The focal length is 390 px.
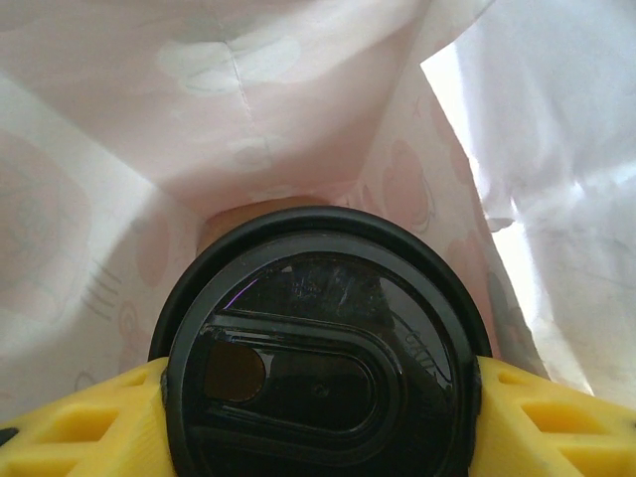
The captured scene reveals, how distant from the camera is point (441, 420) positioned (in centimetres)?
8.5

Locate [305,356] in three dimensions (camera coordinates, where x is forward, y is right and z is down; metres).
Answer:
(0.088, -0.003, 0.027)

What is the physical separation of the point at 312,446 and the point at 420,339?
0.033m

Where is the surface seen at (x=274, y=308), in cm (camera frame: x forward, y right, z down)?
(8.9, -1.0, 1.6)

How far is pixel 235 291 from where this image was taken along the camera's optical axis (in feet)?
0.291

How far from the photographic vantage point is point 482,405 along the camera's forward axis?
8.4 centimetres

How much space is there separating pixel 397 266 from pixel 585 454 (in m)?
0.048

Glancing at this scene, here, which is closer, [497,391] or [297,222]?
[497,391]

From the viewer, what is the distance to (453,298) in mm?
97

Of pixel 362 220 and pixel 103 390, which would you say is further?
pixel 362 220

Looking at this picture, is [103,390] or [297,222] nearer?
[103,390]

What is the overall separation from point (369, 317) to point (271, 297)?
0.023 metres

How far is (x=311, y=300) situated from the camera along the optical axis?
0.297 feet

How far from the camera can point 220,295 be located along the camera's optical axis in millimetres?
88

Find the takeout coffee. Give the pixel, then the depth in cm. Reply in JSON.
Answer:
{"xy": [318, 368], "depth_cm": 8.8}

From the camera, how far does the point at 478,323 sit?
96mm

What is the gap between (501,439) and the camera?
0.075 meters
